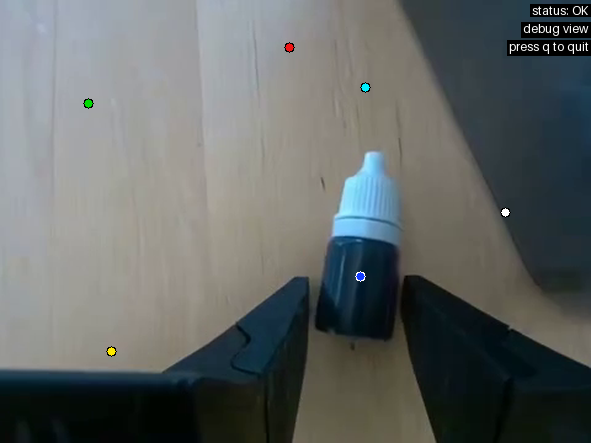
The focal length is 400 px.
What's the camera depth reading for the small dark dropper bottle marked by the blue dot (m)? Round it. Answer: 0.09 metres
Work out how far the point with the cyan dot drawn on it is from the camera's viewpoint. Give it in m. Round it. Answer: 0.11 metres
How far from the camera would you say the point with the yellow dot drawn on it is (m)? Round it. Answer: 0.10 metres
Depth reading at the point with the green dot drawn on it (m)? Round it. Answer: 0.12 metres
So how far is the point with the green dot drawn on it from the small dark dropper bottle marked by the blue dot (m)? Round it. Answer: 0.09 metres
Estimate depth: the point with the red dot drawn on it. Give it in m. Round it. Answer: 0.12 metres
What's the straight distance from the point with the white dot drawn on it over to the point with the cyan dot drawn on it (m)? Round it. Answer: 0.05 metres
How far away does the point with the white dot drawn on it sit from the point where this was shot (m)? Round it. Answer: 0.10 metres
